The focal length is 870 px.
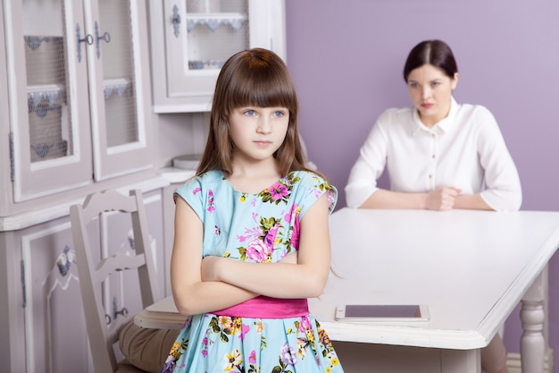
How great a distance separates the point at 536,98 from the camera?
125 inches

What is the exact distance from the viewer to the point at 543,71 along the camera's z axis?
3160 mm

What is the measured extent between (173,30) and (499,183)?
1293 mm

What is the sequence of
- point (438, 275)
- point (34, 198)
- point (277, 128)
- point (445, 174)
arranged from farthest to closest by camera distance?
point (445, 174)
point (34, 198)
point (438, 275)
point (277, 128)

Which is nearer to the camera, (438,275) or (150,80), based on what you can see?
(438,275)

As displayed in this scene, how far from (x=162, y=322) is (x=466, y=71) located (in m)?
1.99

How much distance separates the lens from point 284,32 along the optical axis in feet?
11.5

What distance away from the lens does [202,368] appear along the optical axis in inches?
55.6

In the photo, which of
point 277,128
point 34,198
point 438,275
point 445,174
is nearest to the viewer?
point 277,128

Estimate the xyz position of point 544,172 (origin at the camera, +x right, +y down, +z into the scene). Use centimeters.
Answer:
(98, -5, 319)

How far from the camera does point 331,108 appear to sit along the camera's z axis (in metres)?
3.52

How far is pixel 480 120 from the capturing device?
2.95 m

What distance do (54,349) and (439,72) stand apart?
153 cm

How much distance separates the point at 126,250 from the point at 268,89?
61.5 inches

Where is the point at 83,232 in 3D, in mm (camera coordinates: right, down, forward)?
(-464, 108, 2047)

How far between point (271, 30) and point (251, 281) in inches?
80.7

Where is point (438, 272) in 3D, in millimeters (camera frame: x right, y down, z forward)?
(360, 194, 1963)

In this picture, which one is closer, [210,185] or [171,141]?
[210,185]

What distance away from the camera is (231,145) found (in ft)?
5.02

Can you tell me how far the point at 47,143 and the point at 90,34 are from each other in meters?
0.40

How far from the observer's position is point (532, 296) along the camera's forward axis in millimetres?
2494

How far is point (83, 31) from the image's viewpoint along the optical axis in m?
2.63

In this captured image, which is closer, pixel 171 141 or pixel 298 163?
pixel 298 163
